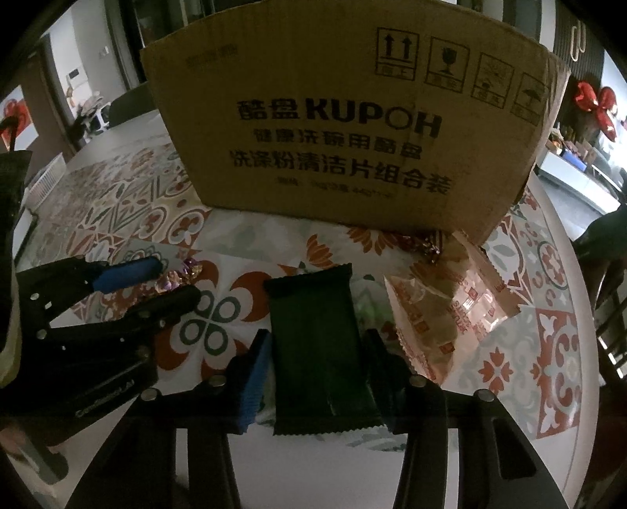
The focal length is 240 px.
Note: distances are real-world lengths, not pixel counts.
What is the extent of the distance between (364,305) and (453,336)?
56 millimetres

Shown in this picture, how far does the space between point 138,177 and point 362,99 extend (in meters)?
0.32

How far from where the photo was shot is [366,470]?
8.9 cm

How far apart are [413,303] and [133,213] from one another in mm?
279

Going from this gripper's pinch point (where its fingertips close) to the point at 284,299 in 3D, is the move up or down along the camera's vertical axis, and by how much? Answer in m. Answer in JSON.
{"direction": "up", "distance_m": 0.020}

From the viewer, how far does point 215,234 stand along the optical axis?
0.18m

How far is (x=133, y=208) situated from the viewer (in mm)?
211

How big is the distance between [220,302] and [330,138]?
116 mm

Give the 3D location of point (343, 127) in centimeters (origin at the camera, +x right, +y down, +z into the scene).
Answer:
(1.3, -6.9, 10.3)

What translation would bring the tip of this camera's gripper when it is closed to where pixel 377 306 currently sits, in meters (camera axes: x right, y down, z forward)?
(0.034, -0.015, 0.008)

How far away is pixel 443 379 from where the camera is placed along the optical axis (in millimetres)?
101

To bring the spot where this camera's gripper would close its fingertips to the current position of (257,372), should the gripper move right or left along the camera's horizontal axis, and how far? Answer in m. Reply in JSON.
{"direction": "left", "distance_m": 0.024}

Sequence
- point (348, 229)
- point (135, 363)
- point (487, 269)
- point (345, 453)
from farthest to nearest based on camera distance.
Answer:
point (348, 229) → point (487, 269) → point (345, 453) → point (135, 363)

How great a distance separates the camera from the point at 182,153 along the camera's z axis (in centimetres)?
13.8

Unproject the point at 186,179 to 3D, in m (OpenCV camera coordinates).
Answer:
(-0.145, -0.101, 0.227)

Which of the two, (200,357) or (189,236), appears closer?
(200,357)

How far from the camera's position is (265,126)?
0.364ft

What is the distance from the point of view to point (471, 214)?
122 mm

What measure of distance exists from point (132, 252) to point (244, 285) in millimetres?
129

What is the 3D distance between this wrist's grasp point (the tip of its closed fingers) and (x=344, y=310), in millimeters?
21

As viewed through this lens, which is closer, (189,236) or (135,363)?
(135,363)

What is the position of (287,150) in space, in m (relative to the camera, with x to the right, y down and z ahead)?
(-0.017, -0.067, 0.123)

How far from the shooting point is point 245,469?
0.09 m

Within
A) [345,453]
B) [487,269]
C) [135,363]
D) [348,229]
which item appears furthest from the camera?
[348,229]

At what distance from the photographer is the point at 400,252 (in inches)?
6.15
